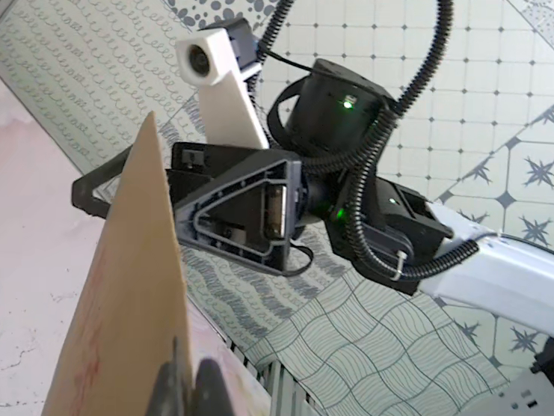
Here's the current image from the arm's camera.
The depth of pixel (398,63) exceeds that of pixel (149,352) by 0.63 m.
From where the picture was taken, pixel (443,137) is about 0.77 m away.
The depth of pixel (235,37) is 0.32 m.
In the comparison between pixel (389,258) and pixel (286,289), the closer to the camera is pixel (389,258).
